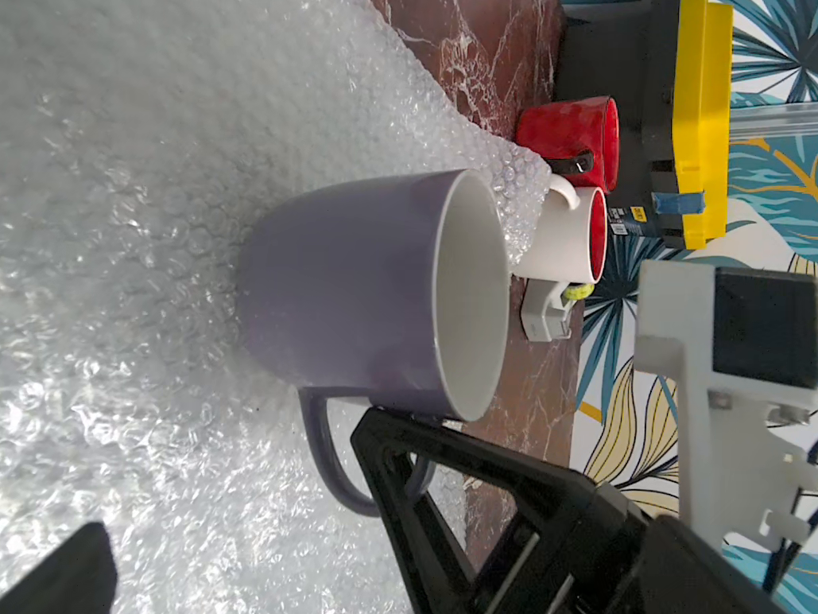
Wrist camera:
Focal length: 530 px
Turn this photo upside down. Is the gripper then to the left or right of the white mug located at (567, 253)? right
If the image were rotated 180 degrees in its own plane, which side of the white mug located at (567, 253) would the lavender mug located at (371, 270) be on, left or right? right
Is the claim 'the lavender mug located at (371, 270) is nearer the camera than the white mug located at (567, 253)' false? no
